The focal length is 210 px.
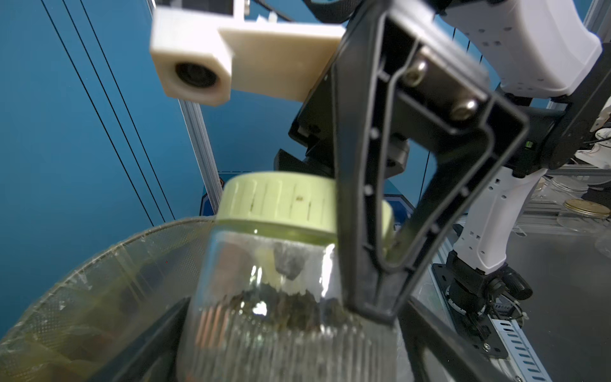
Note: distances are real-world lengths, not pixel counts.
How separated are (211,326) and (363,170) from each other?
2.48 inches

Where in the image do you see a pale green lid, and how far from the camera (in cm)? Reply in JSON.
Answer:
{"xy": [280, 201], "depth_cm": 6.8}

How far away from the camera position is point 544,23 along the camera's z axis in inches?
6.79

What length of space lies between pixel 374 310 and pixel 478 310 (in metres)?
0.562

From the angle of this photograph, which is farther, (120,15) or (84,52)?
(120,15)

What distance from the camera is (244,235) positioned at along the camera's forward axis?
0.231 feet

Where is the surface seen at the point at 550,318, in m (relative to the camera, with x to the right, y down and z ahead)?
(0.529, 0.258, 0.449)

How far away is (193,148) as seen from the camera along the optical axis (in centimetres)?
75.6

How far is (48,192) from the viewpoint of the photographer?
1.270 feet

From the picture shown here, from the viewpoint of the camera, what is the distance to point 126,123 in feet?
1.716

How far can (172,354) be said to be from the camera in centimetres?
7.9

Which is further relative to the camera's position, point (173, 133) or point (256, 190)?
point (173, 133)

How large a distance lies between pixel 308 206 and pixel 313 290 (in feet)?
0.080

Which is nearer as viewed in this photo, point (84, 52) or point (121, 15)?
point (84, 52)

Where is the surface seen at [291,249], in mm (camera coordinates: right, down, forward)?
(-2, 18, 66)

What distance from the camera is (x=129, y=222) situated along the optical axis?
1.770 feet

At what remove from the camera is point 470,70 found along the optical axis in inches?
2.54

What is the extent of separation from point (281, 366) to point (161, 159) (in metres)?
0.703
